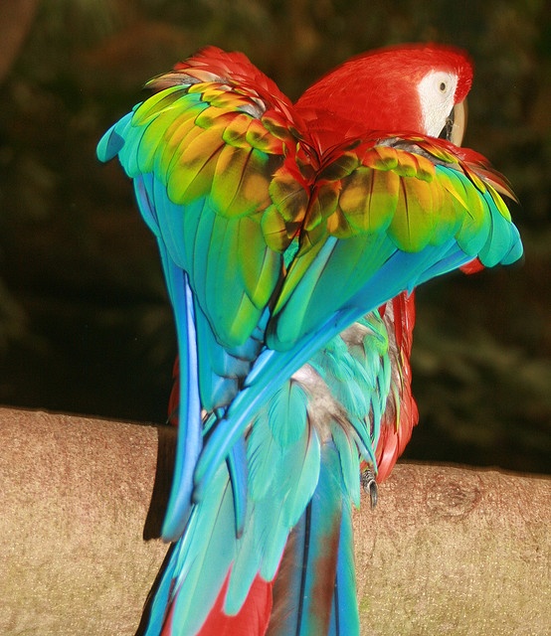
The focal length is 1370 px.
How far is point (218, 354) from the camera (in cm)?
83.3
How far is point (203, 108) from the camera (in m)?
0.910
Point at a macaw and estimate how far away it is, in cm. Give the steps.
Position in the image: (296, 311)
Endpoints: (245, 633), (336, 69)
Size in the image = √((336 - 245)² + (633 - 69)²) = 571 px
Physical size ≈ 36.0 cm
Depth = focal length · physical size / size in the image = 1370 · 36.0 / 571 = 86.4 cm
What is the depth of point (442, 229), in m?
0.861
